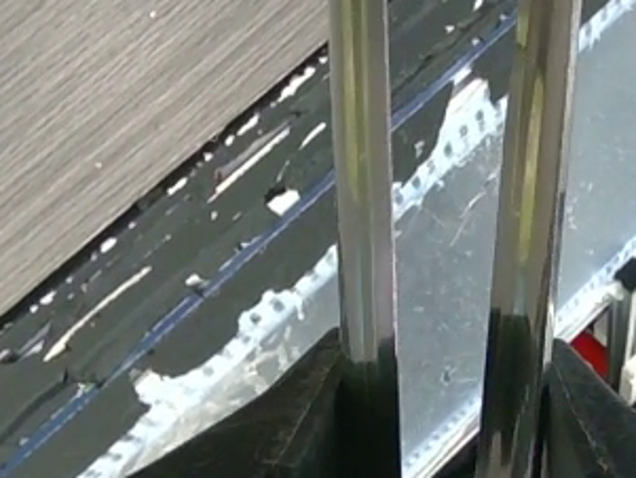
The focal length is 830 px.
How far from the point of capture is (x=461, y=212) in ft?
1.49

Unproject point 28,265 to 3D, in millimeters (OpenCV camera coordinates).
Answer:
(-92, 9, 285)

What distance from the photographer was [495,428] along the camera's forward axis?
0.12 m

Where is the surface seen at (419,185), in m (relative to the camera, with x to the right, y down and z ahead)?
(0.050, -0.026, 0.406)

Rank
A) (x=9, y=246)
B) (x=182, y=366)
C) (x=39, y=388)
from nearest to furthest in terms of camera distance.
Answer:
(x=9, y=246) < (x=39, y=388) < (x=182, y=366)

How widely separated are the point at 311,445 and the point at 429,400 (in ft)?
1.81

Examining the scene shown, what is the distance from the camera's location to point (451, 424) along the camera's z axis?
28.17 inches

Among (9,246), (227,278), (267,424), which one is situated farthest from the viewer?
(227,278)

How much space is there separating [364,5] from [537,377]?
0.06 meters

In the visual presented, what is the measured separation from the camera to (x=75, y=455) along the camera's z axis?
371mm

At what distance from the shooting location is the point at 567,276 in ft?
2.17

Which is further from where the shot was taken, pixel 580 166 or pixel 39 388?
pixel 580 166

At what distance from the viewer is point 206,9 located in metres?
0.26

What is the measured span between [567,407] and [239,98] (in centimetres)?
21.2

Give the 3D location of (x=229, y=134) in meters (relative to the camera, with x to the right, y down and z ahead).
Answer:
(-0.030, -0.037, 0.303)

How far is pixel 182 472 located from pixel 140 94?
19.6 cm

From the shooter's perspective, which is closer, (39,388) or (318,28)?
(318,28)

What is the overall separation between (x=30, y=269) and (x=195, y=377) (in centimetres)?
12.3

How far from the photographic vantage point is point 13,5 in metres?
0.22

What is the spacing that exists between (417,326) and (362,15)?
42.5 cm

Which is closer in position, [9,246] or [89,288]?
[9,246]

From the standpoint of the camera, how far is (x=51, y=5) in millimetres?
227

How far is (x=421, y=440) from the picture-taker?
68.7cm
